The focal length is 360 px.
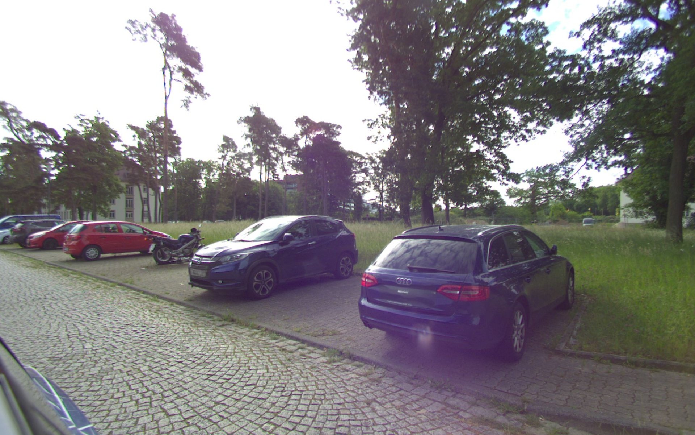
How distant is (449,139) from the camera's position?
29.3m

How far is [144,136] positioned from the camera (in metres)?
59.1

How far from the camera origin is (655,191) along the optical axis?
3513cm

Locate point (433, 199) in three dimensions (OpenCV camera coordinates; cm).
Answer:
(855, -152, 3388)

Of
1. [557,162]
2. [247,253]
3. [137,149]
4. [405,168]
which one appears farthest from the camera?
[137,149]

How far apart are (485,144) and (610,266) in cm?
1907

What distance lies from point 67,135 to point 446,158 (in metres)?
60.3

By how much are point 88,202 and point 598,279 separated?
239 feet

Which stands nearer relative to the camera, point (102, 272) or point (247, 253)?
point (247, 253)

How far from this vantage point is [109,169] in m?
60.7

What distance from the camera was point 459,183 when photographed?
93.7ft

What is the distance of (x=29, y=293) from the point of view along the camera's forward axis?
7.27m

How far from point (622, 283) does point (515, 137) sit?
27.6 metres

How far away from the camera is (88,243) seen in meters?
13.5

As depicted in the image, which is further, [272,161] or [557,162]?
[272,161]

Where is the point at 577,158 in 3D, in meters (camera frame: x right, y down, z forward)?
(11.78, -2.79, 18.08)

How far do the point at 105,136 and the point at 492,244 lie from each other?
70.7 metres

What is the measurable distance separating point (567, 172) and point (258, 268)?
66.7 ft

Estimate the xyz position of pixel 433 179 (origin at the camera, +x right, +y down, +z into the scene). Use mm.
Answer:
(7056, -2791, 28035)

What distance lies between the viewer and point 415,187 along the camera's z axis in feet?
87.1

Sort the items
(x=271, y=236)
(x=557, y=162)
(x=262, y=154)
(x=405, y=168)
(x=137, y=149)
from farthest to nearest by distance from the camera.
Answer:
1. (x=137, y=149)
2. (x=262, y=154)
3. (x=405, y=168)
4. (x=557, y=162)
5. (x=271, y=236)

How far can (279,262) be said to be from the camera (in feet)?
23.9
